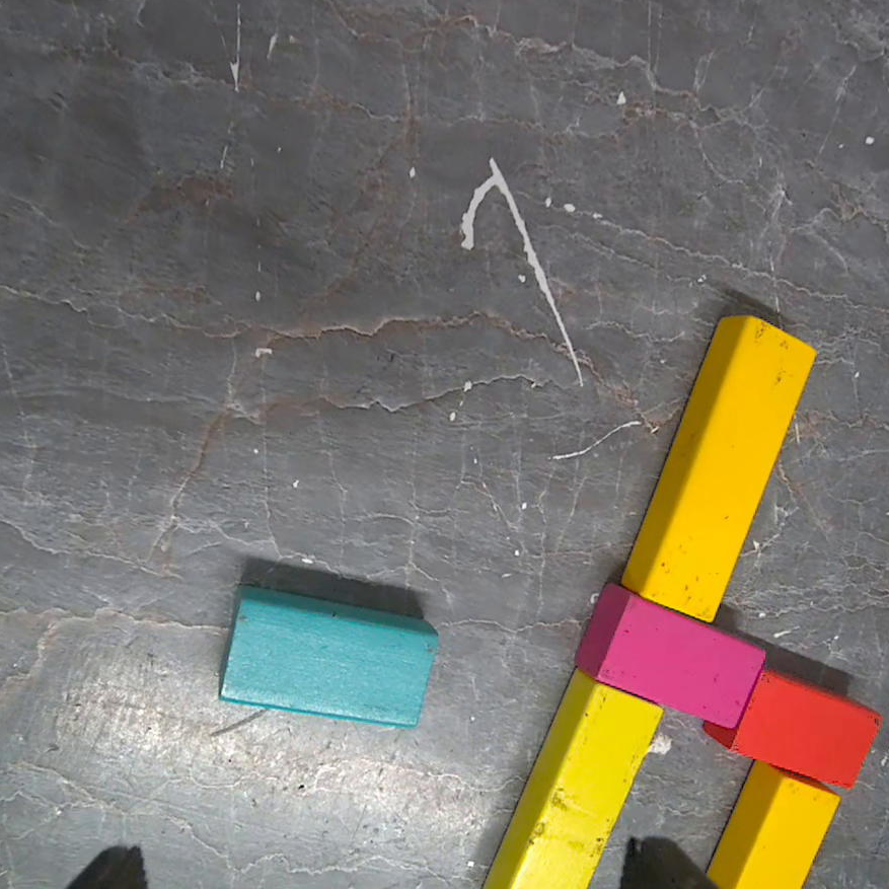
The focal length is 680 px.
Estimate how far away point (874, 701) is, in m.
0.269
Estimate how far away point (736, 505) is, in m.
0.222
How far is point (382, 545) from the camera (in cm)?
21.2
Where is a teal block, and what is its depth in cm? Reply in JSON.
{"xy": [317, 656], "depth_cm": 19.6}
